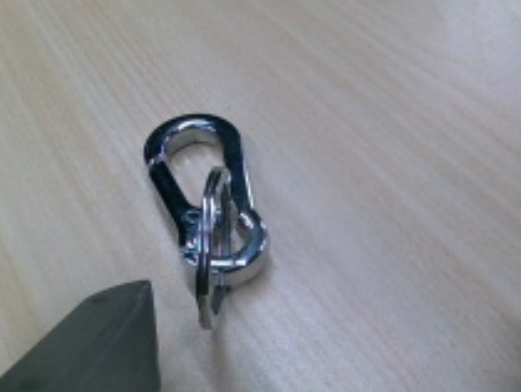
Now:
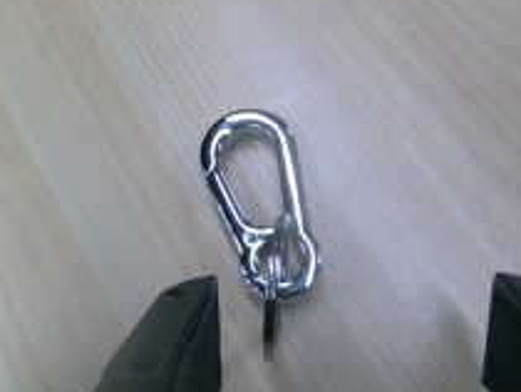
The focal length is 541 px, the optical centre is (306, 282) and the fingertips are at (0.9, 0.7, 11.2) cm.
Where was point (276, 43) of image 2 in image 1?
[226, 73]
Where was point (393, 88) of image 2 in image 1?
[340, 105]
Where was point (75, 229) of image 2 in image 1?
[2, 227]
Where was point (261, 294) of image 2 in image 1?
[195, 264]
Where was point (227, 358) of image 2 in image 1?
[163, 350]
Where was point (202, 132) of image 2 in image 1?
[148, 139]
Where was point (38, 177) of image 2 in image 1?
out of view
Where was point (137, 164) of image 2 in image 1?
[79, 168]
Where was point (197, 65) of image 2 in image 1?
[148, 89]
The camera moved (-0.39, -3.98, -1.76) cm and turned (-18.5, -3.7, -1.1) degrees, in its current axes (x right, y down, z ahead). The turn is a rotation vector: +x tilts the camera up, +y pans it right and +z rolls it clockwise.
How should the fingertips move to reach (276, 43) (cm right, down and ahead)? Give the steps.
In image 1: (226, 73)
Lens distortion: small
Corrected for the turn = (226, 73) rotated by (18.5, 3.7, 1.1) degrees = (255, -164)
Disparity in y = -164 - 43 = -207 px
Pixels from centre = -164 - 282 = -446 px
Depth = (focal length * move down - pixels from centre * move ahead) / disparity = (541 * (-3.98) - (-446) * (-1.76)) / (-207) = (-2153.18 - 784.96) / (-207) = -2938.14 / (-207) = 14.2 cm
Right of the camera = (x - centre x) * depth / focal length = (276 - 306) * 14.2 / 541 = -0.8 cm
Down from the camera = (y - centre y) * depth / focal length = (43 - 282) * 14.2 / 541 = -6.3 cm
Offset = (right, down, depth) - fingertips = (-0.8, -6.3, 14.2) - (0.9, 0.7, 11.2) = (-1.7, -7.0, 3.0) cm
Between the fingers? no
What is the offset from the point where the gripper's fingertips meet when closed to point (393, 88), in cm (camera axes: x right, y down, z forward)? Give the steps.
In image 1: (340, 105)
Lens distortion: small
Corrected for the turn = (340, 105) rotated by (18.5, 3.7, 1.1) degrees = (391, -121)
Disparity in y = -121 - 88 = -209 px
Pixels from centre = -121 - 282 = -403 px
Depth = (focal length * move down - pixels from centre * move ahead) / disparity = (541 * (-3.98) - (-403) * (-1.76)) / (-209) = (-2153.18 - 709.28) / (-209) = -2862.46 / (-209) = 13.7 cm
Right of the camera = (x - centre x) * depth / focal length = (393 - 306) * 13.7 / 541 = 2.2 cm
Down from the camera = (y - centre y) * depth / focal length = (88 - 282) * 13.7 / 541 = -4.9 cm
Offset = (right, down, depth) - fingertips = (2.2, -4.9, 13.7) - (0.9, 0.7, 11.2) = (1.3, -5.6, 2.5) cm
Between the fingers? no
